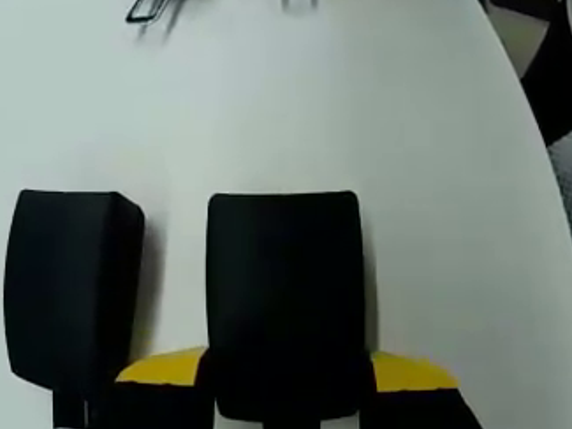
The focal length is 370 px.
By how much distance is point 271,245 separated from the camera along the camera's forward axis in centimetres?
11.0

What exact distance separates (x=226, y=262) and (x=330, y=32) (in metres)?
0.14

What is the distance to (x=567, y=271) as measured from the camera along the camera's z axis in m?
0.14

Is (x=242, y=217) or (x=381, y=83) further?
(x=381, y=83)

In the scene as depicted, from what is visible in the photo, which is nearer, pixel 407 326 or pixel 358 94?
pixel 407 326

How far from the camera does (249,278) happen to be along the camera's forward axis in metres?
0.11

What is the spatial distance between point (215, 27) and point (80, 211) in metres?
0.13

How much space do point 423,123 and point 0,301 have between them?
21.4 cm

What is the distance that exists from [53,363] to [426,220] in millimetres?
152

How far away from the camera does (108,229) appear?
0.12 m

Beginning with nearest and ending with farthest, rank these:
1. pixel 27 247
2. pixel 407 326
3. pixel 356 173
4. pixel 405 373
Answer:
pixel 405 373, pixel 27 247, pixel 407 326, pixel 356 173

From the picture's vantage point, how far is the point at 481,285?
13.7 cm

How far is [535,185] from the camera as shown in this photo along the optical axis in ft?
0.50

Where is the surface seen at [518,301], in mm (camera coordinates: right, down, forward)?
(98, 39, 134)

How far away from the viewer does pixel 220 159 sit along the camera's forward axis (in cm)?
15.6

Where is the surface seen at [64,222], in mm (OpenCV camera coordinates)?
(-77, 4, 115)

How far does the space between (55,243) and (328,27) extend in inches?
6.75

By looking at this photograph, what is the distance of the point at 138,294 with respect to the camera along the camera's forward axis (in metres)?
0.14

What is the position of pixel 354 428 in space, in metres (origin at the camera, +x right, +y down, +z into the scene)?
(0.025, 0.078, 0.119)

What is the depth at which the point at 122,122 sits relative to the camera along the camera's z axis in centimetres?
16.3

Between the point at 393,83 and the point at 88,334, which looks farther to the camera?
the point at 393,83

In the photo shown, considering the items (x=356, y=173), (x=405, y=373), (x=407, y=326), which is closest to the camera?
(x=405, y=373)

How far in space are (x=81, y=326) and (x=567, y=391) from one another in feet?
0.65
